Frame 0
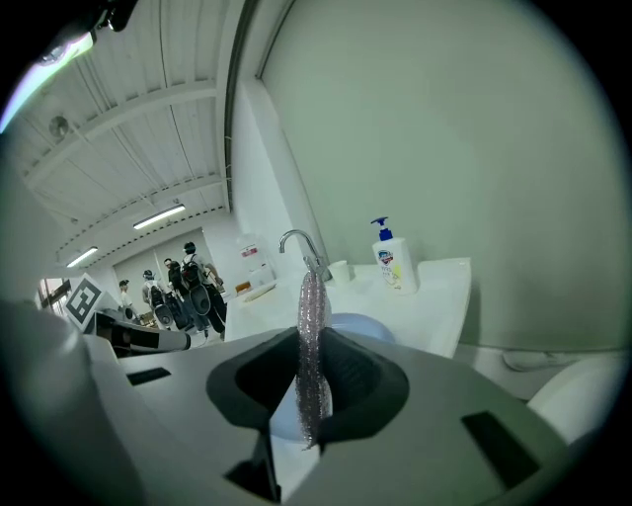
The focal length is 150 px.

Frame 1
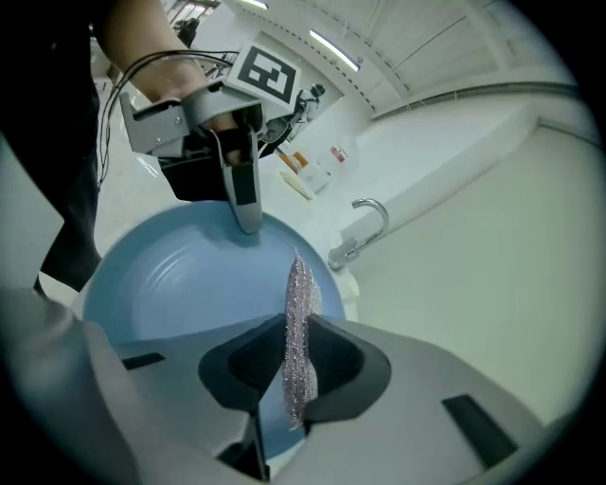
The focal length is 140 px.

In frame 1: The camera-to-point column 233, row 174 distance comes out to 11 centimetres.
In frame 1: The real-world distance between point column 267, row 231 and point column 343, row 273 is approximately 40 centimetres.
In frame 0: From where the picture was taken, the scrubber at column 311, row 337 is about 10 centimetres away.
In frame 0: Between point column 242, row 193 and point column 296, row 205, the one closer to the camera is point column 296, row 205.
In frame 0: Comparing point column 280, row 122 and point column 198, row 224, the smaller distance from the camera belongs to point column 280, row 122.
